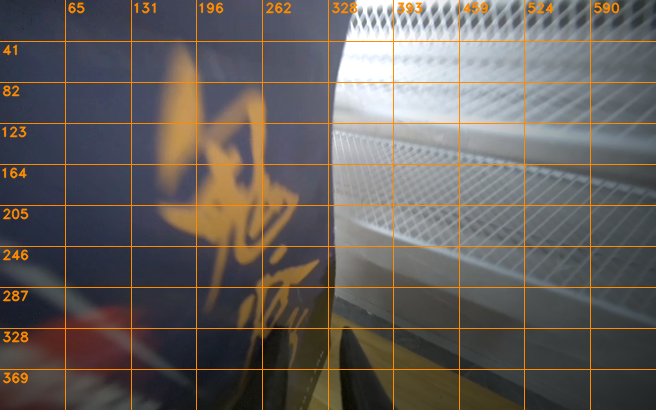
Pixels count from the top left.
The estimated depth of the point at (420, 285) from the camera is 346 millimeters.
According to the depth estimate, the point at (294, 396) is 115 millimeters from the camera.
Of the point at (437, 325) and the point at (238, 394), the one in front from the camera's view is the point at (238, 394).
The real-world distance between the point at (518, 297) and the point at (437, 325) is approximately 124 millimeters.
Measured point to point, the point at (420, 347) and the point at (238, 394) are 378 millimeters apart.
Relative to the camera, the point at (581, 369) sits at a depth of 287 millimeters.
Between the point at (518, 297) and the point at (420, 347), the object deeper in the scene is the point at (420, 347).
